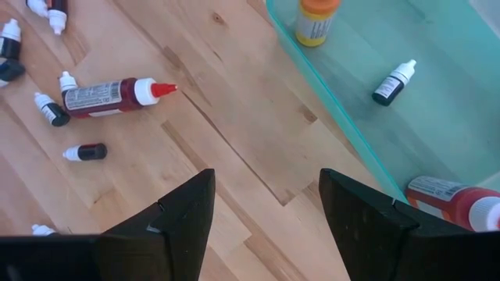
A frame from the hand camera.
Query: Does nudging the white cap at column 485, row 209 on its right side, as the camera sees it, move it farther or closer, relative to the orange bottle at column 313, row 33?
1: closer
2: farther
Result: 1
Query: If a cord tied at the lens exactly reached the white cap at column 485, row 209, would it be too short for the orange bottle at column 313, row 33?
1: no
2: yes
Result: 2
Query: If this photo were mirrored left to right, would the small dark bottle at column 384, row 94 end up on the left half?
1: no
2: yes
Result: 2
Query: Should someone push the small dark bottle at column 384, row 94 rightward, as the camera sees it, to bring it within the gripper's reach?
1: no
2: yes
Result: 1
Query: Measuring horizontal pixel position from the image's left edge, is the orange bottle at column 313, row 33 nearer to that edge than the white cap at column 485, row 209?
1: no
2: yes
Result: 2
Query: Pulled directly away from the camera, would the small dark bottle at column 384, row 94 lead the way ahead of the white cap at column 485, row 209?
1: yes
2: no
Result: 1
